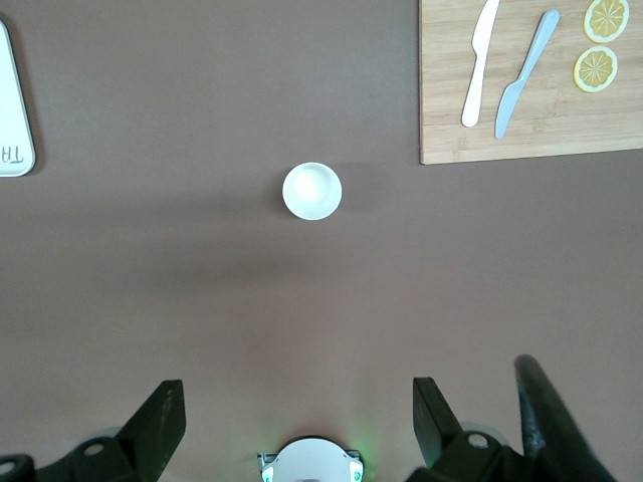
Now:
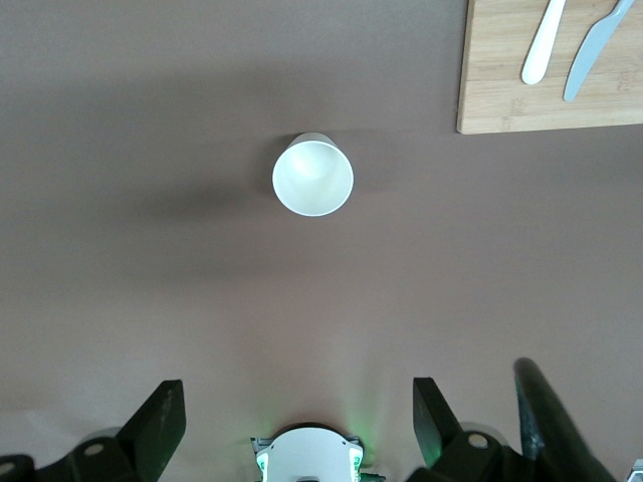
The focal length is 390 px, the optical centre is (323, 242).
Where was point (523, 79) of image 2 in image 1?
[464, 123]
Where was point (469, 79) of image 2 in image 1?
[425, 124]
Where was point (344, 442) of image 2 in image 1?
[344, 455]
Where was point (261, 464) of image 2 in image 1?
[266, 479]
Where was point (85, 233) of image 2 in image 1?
[134, 246]
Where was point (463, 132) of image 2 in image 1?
[425, 162]
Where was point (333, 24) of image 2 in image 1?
[326, 90]
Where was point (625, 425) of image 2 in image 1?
[611, 440]
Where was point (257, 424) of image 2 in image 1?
[263, 437]
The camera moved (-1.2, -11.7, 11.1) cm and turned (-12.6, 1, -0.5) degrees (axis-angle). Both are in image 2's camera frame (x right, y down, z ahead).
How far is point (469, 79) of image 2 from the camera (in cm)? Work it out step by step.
Match in image 1: (425, 124)
Lens distortion: small
With the camera's turn undone = (425, 124) rotated by (12.6, -1, 0.5) degrees = (429, 24)
Disparity in y = 24 - 79 = -55 px
Pixels from centre = 24 - 242 = -218 px
Depth = (focal length * move down - pixels from centre * move ahead) / disparity = (390 * (-11.7) - (-218) * 11.1) / (-55) = (-4563 - (-2419.8)) / (-55) = -2143.2 / (-55) = 39.0 cm
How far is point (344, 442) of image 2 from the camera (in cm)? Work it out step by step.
Match in image 1: (344, 455)
Lens distortion: small
With the camera's turn undone = (344, 455) rotated by (12.6, -1, 0.5) degrees = (334, 354)
Disparity in y = 354 - 442 = -88 px
Pixels from centre = 354 - 242 = 112 px
Depth = (focal length * move down - pixels from centre * move ahead) / disparity = (390 * (-11.7) - 112 * 11.1) / (-88) = (-4563 - 1243.2) / (-88) = -5806.2 / (-88) = 66.0 cm
